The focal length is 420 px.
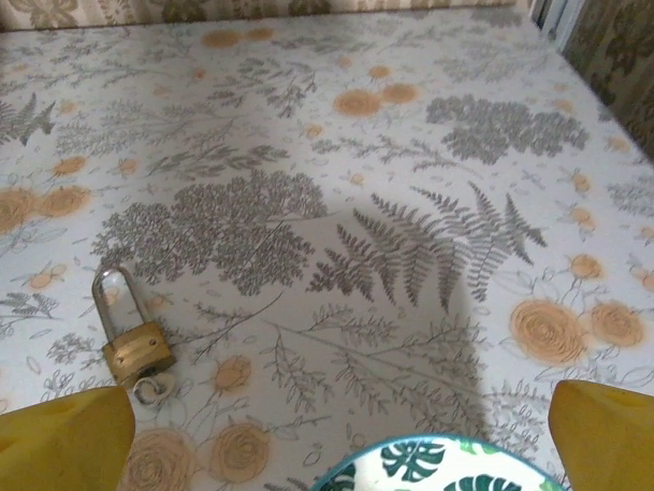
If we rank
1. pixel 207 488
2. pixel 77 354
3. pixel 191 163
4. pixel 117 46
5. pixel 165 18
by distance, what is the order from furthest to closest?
pixel 165 18 → pixel 117 46 → pixel 191 163 → pixel 77 354 → pixel 207 488

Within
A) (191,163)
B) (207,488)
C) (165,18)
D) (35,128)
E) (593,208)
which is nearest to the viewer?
(207,488)

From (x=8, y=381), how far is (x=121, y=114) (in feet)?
0.763

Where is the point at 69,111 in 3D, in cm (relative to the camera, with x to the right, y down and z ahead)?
(-22.5, -11.7, 36.7)

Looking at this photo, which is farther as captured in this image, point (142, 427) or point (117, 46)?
point (117, 46)

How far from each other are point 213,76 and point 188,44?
71 mm

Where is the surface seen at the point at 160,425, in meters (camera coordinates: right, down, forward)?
(-0.082, 0.089, 0.207)

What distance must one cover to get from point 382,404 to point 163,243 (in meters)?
0.171

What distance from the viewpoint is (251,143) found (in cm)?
33.6

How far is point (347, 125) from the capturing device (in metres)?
0.349

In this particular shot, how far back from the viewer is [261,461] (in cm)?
19.6

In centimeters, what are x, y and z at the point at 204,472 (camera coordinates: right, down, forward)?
(-5.7, 10.5, 19.4)

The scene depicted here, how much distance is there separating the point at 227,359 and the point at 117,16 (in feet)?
1.433

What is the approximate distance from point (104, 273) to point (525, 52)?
429 millimetres

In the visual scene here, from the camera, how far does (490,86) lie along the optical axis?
0.379 meters

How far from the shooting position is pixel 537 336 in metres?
0.230

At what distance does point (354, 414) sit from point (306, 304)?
6.8 centimetres

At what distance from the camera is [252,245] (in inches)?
10.80

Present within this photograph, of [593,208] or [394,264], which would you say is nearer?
[394,264]

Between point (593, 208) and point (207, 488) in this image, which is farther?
point (593, 208)

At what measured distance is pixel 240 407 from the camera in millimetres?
212

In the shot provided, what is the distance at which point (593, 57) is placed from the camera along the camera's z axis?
0.448m

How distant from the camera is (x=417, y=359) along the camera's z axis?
225mm
